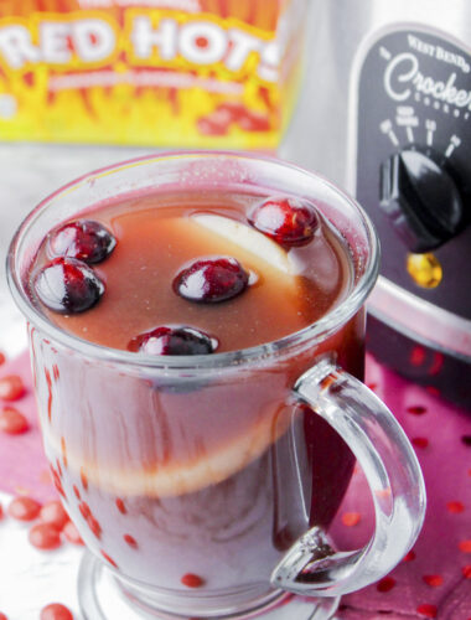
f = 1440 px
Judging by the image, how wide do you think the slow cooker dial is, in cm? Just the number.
3.3

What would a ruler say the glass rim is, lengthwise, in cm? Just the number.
9.6

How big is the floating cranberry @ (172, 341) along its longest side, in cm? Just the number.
2.3

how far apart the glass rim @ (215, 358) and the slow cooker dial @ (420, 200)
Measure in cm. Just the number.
13.4

